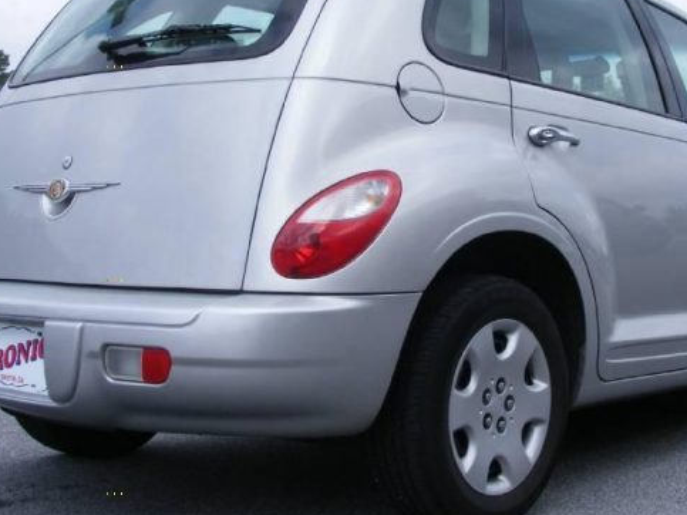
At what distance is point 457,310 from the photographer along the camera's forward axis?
3.01 meters

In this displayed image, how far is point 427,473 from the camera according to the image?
293cm

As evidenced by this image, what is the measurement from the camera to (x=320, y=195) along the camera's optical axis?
112 inches

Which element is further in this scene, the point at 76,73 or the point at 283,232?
the point at 76,73

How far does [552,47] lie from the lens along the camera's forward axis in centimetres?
368

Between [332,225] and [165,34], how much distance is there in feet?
2.81

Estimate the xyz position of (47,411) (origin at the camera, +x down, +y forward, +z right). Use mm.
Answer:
(395, 3011, -758)

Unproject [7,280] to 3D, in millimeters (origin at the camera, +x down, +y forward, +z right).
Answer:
(64, 3258, -934)

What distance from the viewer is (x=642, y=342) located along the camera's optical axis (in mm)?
3744

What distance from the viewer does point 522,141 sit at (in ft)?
11.0

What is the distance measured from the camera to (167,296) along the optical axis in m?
2.87

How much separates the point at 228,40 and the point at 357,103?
16.8 inches

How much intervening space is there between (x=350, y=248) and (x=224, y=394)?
46 centimetres

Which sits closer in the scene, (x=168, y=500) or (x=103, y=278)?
(x=103, y=278)

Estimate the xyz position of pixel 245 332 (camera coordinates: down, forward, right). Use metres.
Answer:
(0.17, 2.72, -0.23)

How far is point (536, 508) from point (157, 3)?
1.89 meters

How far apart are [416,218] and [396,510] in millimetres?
882

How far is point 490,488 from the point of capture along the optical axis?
315cm

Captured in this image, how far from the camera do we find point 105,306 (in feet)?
9.48

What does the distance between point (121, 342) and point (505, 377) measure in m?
1.05
